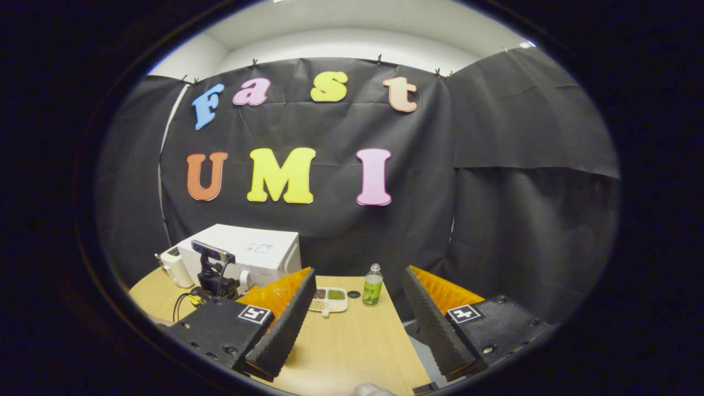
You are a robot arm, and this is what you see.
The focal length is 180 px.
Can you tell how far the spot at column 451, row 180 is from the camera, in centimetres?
86.8 cm

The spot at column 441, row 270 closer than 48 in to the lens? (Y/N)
Y

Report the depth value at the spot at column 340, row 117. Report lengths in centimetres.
82.7 cm

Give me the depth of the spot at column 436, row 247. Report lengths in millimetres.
910 mm

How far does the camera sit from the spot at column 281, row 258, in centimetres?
46.5 cm

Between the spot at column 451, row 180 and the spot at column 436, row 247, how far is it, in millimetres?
437 mm

